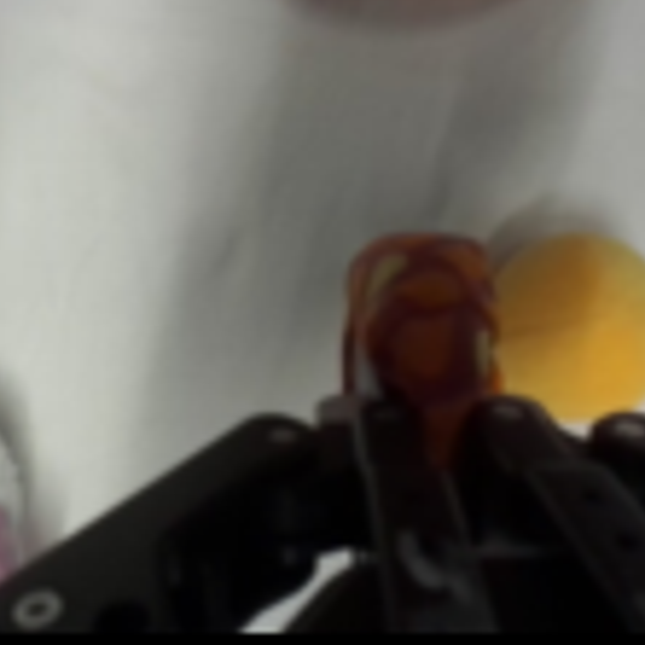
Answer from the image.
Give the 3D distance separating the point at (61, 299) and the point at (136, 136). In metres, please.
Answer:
0.073 metres
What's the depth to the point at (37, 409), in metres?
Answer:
0.291 metres
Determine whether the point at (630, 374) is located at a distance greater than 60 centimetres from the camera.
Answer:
Nope
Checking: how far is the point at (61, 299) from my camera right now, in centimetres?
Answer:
27.9 centimetres
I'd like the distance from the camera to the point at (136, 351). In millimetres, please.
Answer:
288 millimetres
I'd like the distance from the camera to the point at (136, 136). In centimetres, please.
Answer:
26.4 centimetres
